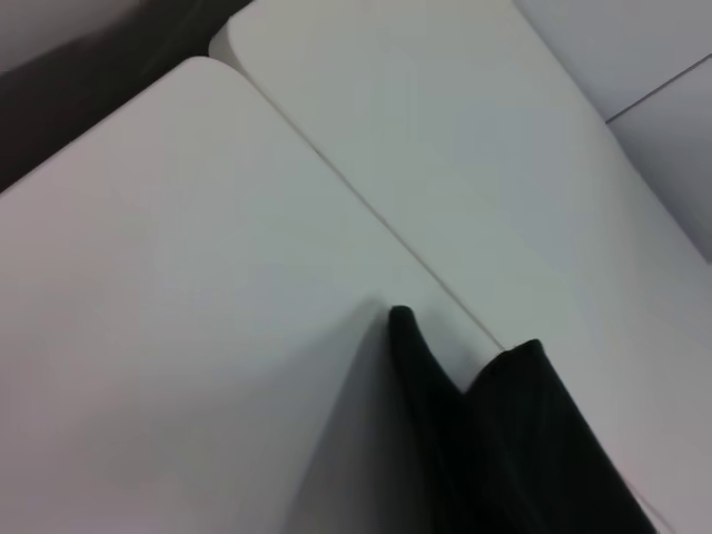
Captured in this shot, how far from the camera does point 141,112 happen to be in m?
0.275

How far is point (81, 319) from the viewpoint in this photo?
0.213 m

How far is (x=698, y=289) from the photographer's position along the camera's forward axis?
2.690 feet

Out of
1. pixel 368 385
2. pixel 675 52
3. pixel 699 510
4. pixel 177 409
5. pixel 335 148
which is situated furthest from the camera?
pixel 675 52

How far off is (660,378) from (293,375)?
1.369 ft

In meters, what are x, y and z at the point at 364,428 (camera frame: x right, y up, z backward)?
(0.007, -0.066, -0.283)

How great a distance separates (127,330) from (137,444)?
3.7cm

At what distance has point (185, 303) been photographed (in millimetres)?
245

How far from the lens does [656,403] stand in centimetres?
54.0

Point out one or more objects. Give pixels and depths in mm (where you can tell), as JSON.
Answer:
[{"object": "shirt", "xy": [523, 446]}, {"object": "white table", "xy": [168, 335], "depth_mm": 233}]

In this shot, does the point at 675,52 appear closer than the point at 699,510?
No

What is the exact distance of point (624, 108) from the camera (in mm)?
860

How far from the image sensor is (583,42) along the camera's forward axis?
828 millimetres

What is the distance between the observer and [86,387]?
204mm

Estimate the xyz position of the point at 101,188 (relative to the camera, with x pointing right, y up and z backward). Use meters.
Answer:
(-0.088, 0.029, -0.243)

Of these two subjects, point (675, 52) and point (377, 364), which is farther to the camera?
point (675, 52)

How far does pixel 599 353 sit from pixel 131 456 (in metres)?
0.390

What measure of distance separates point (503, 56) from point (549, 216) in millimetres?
215
